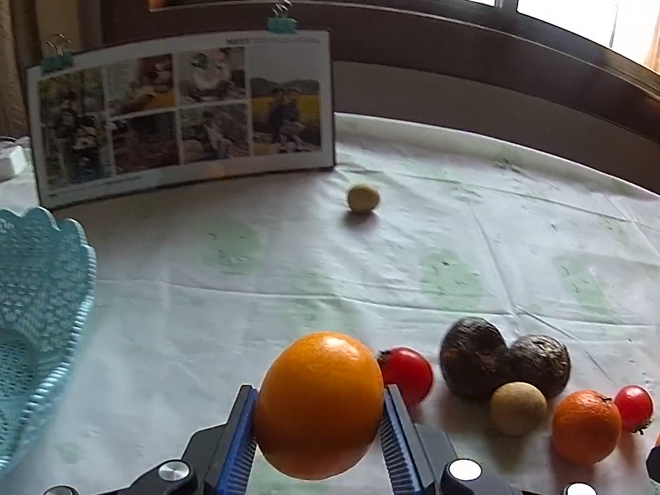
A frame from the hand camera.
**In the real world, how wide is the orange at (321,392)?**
Just about 3.6 centimetres.

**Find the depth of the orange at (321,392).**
About 10.7 centimetres from the camera.

